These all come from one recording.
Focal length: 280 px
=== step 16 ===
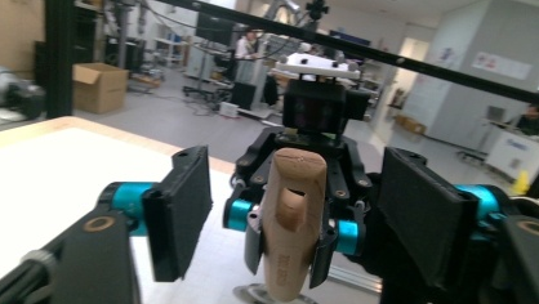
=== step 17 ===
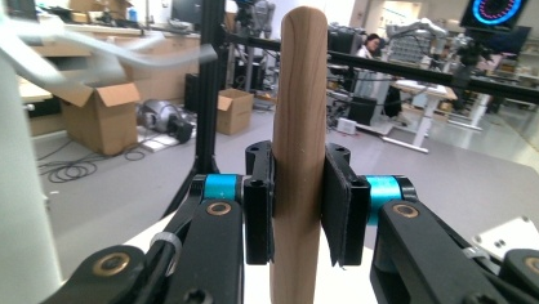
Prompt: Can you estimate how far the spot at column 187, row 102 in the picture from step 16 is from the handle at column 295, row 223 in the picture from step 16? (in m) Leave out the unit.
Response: 3.57

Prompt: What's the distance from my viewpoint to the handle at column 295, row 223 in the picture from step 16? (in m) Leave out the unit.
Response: 0.11

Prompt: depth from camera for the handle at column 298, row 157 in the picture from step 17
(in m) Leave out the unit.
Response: 0.09

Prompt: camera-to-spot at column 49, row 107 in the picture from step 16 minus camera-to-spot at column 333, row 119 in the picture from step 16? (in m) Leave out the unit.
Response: 1.03

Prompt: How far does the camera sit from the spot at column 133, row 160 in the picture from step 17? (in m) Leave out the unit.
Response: 2.04

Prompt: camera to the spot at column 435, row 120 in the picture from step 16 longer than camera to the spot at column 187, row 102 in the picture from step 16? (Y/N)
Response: Y

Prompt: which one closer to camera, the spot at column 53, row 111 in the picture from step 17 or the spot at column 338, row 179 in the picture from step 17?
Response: spot at column 338, row 179 in the picture from step 17

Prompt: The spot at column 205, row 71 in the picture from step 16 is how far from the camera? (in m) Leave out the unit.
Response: 4.05

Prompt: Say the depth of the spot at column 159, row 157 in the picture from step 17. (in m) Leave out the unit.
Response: 2.12

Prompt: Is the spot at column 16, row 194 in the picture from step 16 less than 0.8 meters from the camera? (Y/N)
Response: Y

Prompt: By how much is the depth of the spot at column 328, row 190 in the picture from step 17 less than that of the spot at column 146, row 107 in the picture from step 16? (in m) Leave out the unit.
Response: 2.78

